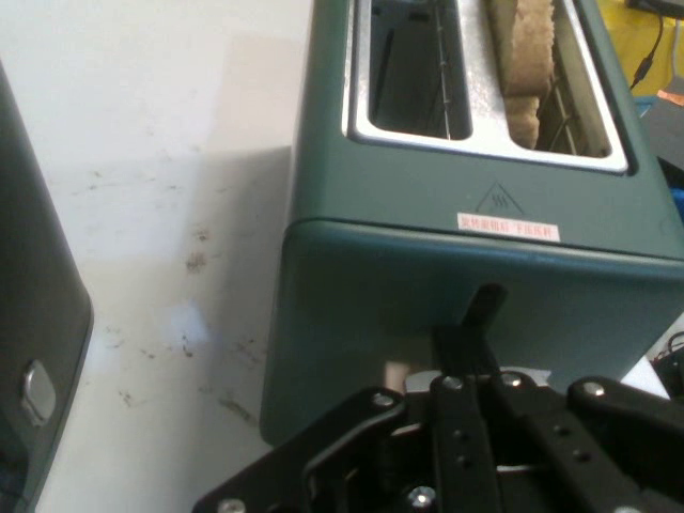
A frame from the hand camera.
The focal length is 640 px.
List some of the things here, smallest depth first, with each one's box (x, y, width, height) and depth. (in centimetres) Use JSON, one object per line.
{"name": "green toaster", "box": [261, 0, 423, 444], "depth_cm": 18.8}
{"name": "bread slice", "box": [489, 0, 65, 96], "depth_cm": 21.3}
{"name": "bread slice", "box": [504, 96, 36, 53], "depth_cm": 22.6}
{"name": "black cable", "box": [629, 10, 35, 80], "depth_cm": 110.3}

